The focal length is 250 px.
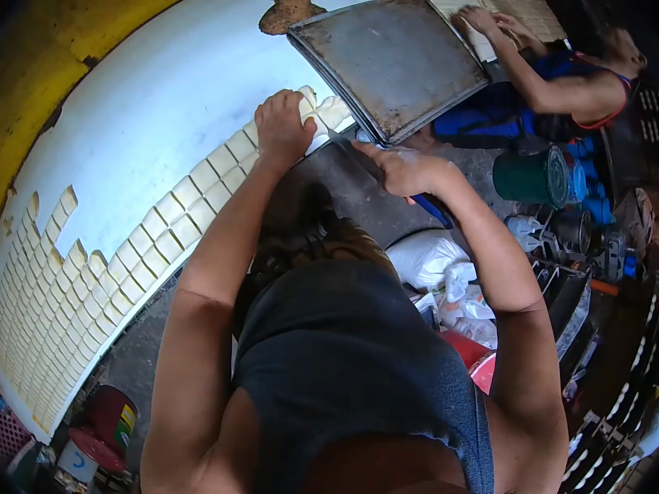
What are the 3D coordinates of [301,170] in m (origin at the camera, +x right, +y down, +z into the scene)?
(-0.138, -0.386, 1.230)

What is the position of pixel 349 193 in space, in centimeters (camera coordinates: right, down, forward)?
(10.3, -27.9, 130.9)

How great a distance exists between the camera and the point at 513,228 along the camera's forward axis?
1.488 meters

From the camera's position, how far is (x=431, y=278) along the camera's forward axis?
1.205 m

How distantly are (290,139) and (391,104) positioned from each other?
22.1cm

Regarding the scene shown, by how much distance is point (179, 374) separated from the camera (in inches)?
7.15

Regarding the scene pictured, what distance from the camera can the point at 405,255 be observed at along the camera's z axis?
4.358 feet

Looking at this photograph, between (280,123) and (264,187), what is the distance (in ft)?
0.385

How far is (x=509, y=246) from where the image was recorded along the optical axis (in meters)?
0.265

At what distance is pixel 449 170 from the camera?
28.3cm

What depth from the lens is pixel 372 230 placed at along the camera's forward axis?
1409 millimetres

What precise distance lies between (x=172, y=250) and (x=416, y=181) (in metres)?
0.435

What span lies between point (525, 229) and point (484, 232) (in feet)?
5.353

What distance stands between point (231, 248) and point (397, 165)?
0.812 ft

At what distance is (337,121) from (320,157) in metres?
0.788

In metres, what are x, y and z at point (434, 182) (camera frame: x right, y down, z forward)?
(0.133, -0.082, 0.293)

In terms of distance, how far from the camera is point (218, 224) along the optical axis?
1.053 feet

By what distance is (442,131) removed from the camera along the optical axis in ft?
2.635
